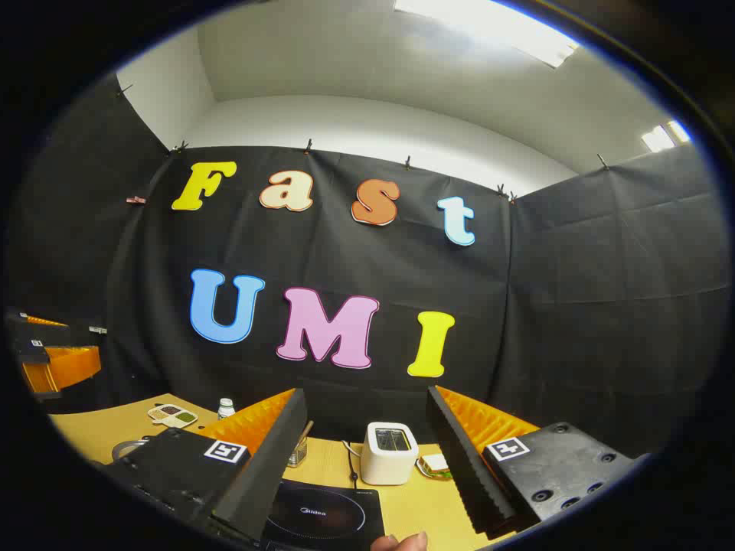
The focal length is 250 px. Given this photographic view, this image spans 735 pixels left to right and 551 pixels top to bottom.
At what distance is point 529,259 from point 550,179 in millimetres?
1780

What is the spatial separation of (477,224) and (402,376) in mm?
922

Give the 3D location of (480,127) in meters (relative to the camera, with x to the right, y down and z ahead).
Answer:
(1.172, -1.756, 1.920)

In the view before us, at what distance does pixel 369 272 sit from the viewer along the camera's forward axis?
1037mm

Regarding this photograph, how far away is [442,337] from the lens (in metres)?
0.997

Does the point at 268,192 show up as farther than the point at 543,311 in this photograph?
Yes

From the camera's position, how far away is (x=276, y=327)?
0.919m

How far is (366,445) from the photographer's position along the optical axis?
0.538m

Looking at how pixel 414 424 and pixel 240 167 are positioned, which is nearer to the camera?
pixel 414 424

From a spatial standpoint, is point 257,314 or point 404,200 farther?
point 404,200

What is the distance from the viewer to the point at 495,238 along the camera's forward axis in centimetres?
116.4

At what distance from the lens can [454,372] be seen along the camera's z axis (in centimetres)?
96.5

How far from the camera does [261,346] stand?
0.890 metres

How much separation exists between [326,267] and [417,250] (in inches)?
16.29

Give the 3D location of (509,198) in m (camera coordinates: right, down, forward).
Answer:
(0.883, -0.548, 1.283)

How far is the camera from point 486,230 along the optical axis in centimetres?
117.0

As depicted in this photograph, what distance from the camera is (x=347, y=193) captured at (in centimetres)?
112.7

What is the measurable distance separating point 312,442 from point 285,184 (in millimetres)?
1269

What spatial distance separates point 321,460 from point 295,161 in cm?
147.2

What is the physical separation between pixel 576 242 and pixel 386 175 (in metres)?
1.030

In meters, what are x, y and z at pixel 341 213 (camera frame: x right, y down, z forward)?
(-0.117, -0.320, 1.091)
